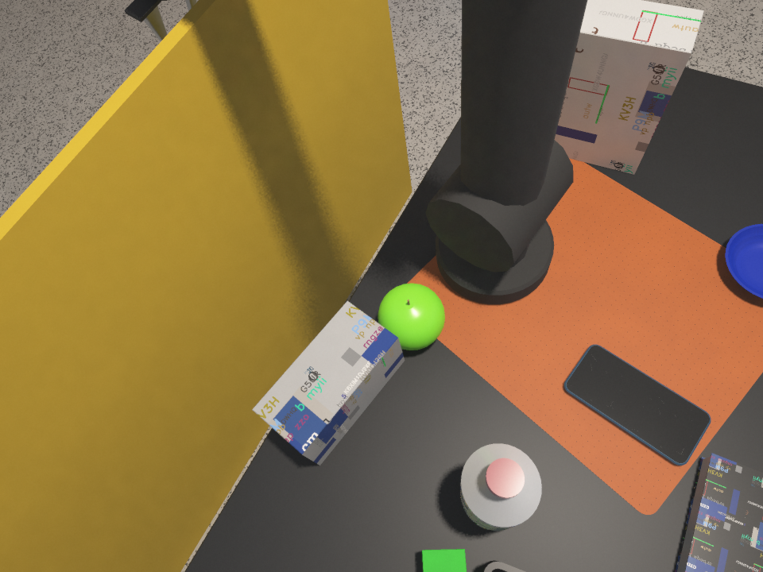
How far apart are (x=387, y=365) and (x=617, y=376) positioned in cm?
25.6

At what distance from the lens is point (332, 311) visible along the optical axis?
133.7 centimetres

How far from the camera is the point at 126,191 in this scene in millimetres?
630

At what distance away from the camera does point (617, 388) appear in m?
0.60

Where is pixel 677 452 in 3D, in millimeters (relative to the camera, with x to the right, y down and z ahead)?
(307, 173, 568)

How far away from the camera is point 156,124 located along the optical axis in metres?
0.63

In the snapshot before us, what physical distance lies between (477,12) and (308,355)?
370mm

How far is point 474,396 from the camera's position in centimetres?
62.8

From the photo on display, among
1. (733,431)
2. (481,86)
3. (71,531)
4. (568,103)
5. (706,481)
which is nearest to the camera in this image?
(481,86)

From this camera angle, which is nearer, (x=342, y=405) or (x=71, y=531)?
(x=342, y=405)

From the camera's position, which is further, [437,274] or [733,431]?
[437,274]

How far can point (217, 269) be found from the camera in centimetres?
84.7

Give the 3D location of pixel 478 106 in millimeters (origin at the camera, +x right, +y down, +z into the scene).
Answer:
(76, -140, 427)

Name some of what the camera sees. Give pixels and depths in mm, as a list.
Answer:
- box (331, 383): 571 mm
- bottle (500, 487): 434 mm

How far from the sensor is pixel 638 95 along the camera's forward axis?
2.025ft

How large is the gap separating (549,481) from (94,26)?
2192mm

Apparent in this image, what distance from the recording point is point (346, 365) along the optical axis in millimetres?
577

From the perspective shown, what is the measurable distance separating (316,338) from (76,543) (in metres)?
0.54
